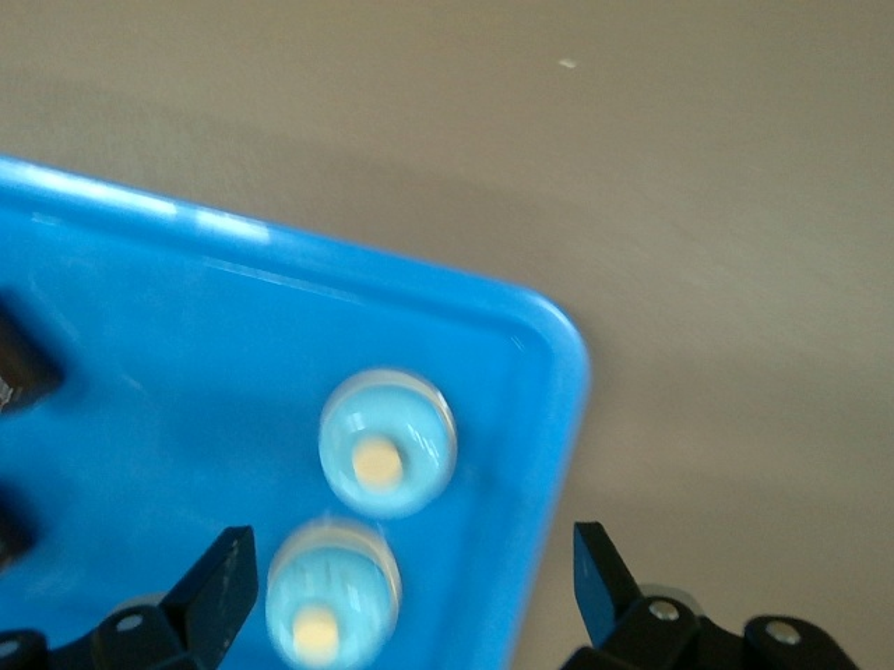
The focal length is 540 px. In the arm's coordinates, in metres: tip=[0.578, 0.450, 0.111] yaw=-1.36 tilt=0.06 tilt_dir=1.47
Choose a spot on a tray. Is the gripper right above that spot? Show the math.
Tray: pixel (203, 328)
Going straight down, the gripper lands at: (431, 464)
Offset right in the image: about -0.114 m
Offset up in the image: about 0.055 m
Image right, in the arm's axes = (cos(yaw), sin(yaw)) = (cos(-1.36), sin(-1.36)) = (0.209, -0.978)
Image up, in the arm's axes = (-sin(yaw), cos(yaw)) = (0.978, 0.209)
Move = offset right * image right + offset up * image up = -0.114 * (0.209, -0.978) + 0.055 * (0.978, 0.209) = (0.030, 0.123) m
Target = tip + move = (0.578, 0.450) + (0.030, 0.123) = (0.608, 0.573) m
Distance to move = sqrt(0.030^2 + 0.123^2) = 0.127 m
Lined up (within 0.02 m)? 0.127 >= 0.02, so no
